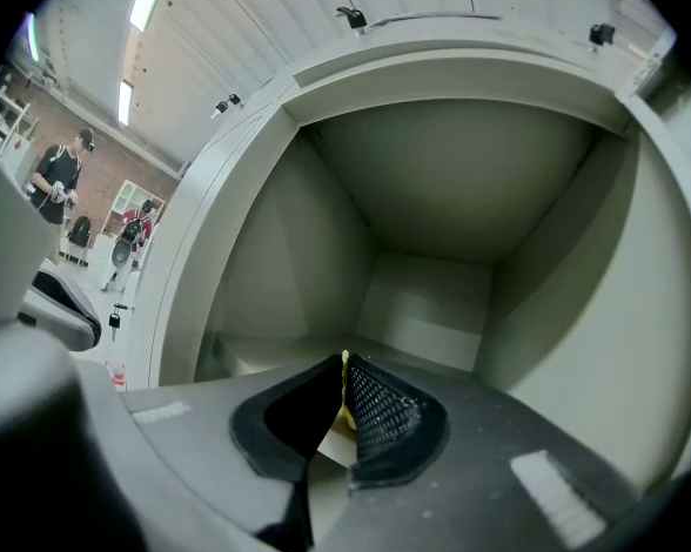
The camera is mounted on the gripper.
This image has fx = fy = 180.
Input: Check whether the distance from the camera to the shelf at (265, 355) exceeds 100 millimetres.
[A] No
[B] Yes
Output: [B]
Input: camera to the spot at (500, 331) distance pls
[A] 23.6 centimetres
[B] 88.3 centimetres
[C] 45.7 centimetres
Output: [A]
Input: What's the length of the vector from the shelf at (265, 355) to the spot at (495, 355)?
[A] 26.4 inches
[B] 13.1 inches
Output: [B]
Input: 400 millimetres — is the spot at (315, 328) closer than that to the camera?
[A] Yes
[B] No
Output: [A]
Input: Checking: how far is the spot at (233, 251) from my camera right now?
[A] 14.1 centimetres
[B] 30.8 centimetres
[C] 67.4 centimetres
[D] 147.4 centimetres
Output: [A]
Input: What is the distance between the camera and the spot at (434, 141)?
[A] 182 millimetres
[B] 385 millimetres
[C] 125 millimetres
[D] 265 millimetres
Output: [C]
